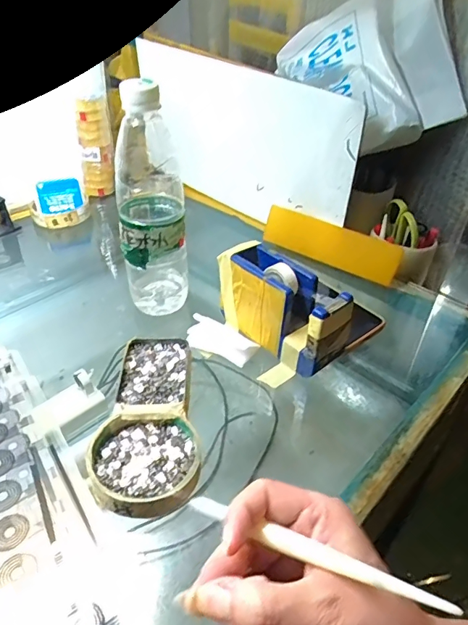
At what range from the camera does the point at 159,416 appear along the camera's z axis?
14.09 inches

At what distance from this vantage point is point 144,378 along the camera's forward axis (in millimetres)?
400

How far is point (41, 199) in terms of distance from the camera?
0.647 m

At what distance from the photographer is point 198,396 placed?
24.50 inches

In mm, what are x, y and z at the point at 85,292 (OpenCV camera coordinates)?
(-268, -36, 804)

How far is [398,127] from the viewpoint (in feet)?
1.699

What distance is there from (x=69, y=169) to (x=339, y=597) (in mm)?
712

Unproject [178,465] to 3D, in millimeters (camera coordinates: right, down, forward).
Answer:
(-41, 114, 333)

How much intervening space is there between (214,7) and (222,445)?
0.770 meters

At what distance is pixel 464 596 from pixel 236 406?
859 millimetres

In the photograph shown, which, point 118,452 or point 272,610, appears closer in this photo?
point 272,610

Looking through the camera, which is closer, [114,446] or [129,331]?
[114,446]

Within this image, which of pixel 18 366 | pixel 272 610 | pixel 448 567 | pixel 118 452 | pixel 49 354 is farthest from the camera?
pixel 448 567

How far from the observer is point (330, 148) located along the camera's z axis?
1.769 feet

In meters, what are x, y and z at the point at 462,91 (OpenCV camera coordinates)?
(0.264, -0.254, 0.513)

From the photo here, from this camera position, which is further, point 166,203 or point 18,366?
point 166,203

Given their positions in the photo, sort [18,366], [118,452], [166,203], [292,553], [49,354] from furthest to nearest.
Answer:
[49,354] > [166,203] > [18,366] > [118,452] > [292,553]

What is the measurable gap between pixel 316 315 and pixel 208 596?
0.757 ft

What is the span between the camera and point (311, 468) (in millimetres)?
568

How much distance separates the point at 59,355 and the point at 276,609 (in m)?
0.572

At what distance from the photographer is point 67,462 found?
343 millimetres

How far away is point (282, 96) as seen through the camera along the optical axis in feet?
1.869

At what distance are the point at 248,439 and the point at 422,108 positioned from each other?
0.455 meters
